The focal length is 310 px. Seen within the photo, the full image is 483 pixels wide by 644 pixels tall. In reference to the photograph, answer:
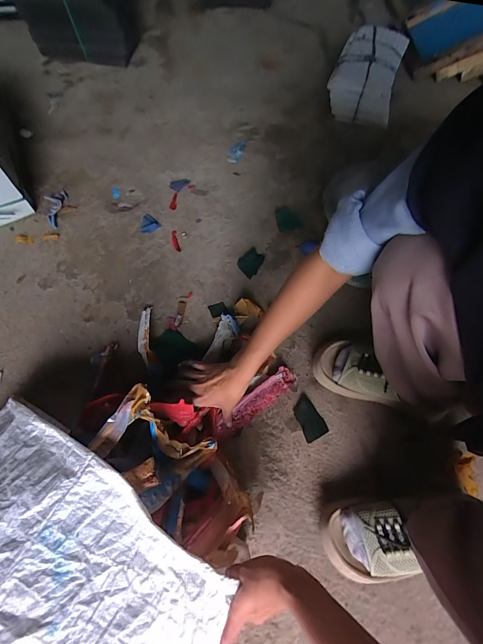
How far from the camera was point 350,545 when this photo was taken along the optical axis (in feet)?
1.445

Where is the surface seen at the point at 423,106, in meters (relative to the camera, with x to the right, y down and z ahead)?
(0.585, -0.691, 0.986)

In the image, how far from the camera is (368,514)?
44.4cm

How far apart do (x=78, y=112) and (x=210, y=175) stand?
522mm

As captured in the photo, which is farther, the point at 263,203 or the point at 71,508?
the point at 263,203

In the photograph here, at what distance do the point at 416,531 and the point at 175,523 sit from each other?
0.310m

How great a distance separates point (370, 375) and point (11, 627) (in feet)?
1.787

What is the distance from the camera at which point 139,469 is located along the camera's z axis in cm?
39.2

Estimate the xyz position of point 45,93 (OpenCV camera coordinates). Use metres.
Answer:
(-0.580, -0.676, 0.908)

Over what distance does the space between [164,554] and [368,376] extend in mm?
391

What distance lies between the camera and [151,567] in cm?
36.6

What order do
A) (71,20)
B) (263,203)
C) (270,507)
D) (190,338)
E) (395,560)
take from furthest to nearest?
(71,20) → (263,203) → (190,338) → (270,507) → (395,560)

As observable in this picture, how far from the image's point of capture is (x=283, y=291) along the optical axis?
1.321 feet

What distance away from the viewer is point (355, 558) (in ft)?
1.432

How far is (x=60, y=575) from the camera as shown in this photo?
0.341m

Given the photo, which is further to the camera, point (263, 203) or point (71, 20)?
point (71, 20)

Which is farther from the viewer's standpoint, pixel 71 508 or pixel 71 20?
pixel 71 20

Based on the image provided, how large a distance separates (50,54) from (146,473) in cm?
145.2

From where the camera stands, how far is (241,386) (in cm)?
46.1

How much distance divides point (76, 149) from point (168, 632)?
3.308 feet

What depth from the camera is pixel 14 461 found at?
40.5 cm

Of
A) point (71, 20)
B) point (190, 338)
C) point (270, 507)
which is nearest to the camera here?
point (270, 507)

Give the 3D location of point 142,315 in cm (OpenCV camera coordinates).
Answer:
(-19.7, -1.4, 61.0)
